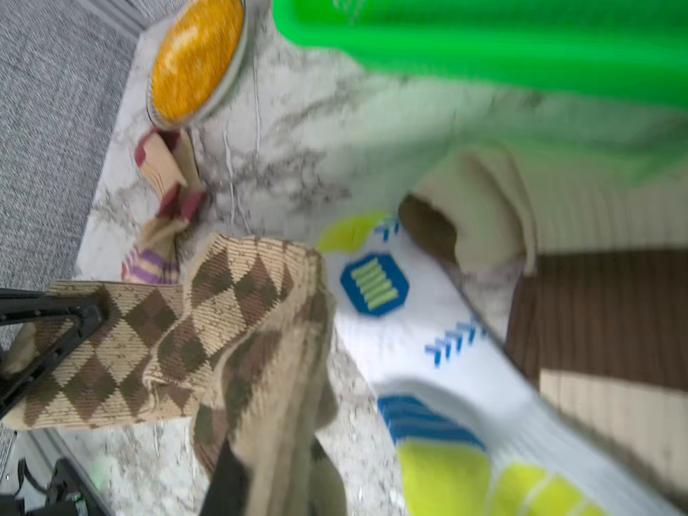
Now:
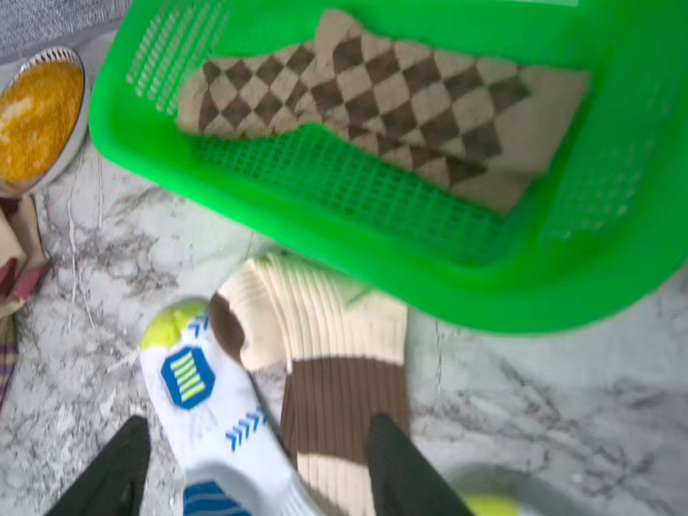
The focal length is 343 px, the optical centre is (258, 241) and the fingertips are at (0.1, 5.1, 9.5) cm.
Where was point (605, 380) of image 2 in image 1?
out of view
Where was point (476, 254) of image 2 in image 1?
out of view
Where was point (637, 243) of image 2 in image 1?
out of view
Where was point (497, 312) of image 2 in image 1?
out of view
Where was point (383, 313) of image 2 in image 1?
out of view
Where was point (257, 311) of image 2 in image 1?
[477, 202]
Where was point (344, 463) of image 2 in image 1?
[624, 385]
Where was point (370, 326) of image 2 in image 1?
[683, 205]
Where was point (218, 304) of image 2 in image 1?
[415, 203]
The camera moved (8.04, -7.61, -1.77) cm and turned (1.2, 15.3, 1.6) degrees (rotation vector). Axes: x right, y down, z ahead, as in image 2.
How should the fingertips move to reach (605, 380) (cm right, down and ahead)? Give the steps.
Same point in image 1: out of view, so can't triangulate
Depth by eye ~ 19.7 cm
Right of the camera ~ 20.0 cm
Down from the camera ~ 7.5 cm
Offset = (right, down, depth) - fingertips = (20.0, 7.5, 19.7) - (0.1, 5.1, 9.5) = (19.9, 2.4, 10.2) cm
If I closed now, would that point be between the fingertips? no
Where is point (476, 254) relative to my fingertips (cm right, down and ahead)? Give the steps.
Same point in image 1: out of view, so can't triangulate
Depth by eye ~ 23.4 cm
Right of the camera = (x - centre x) * depth / focal length = (476 - 258) * 23.4 / 343 = 14.9 cm
Down from the camera = (y - centre y) * depth / focal length = (254 - 241) * 23.4 / 343 = 0.9 cm
Offset = (right, down, depth) - fingertips = (14.9, 0.9, 23.4) - (0.1, 5.1, 9.5) = (14.8, -4.2, 13.9) cm
If I closed now, would that point be between the fingertips? no
